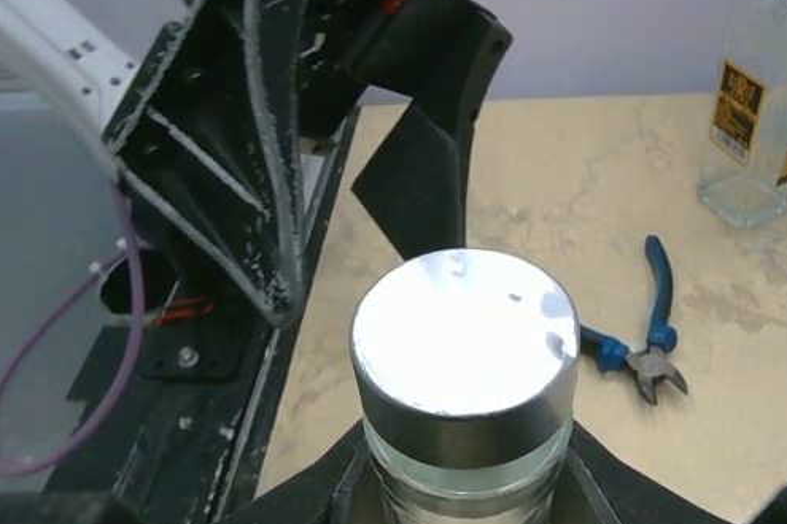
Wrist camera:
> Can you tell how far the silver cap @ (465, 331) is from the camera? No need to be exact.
10 cm
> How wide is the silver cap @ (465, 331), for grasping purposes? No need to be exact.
3 cm
